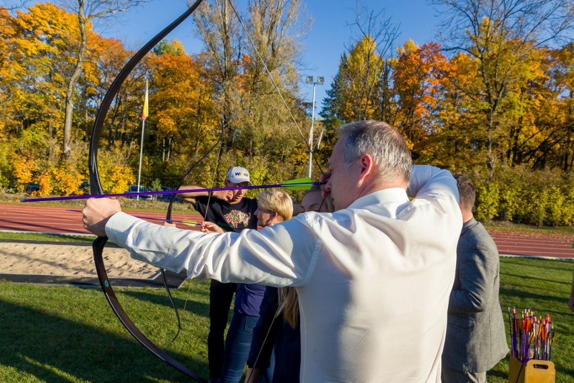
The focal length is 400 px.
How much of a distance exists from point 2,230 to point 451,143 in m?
23.7

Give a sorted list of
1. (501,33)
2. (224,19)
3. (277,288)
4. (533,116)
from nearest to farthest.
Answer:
(277,288) < (224,19) < (501,33) < (533,116)

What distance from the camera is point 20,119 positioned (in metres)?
26.6

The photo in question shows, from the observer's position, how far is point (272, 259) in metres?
1.07

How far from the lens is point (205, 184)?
1064 cm

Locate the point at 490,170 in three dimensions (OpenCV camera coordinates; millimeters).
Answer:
(11615, -1214, 23047)

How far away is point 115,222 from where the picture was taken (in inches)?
46.8

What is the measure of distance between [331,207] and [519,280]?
23.8 feet

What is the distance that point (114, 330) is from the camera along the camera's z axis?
14.6ft

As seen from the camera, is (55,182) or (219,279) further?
(55,182)

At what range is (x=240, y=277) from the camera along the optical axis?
1.10m

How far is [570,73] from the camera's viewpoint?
1001 inches

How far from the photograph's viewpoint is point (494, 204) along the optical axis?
20.9 metres

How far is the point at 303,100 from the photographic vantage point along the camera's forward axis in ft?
39.2

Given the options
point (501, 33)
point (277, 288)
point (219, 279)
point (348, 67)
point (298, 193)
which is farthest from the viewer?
point (501, 33)

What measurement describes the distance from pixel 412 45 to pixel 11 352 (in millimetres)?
34049

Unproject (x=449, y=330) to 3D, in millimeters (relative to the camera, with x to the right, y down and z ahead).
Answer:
(973, 832, 2410)

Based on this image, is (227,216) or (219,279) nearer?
(219,279)

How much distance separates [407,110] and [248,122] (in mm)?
18323

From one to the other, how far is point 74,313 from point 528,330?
4724mm

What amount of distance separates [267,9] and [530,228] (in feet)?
64.6

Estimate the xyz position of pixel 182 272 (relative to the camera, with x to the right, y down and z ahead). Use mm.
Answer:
(-297, 229, 1148)

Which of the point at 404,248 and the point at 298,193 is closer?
the point at 404,248
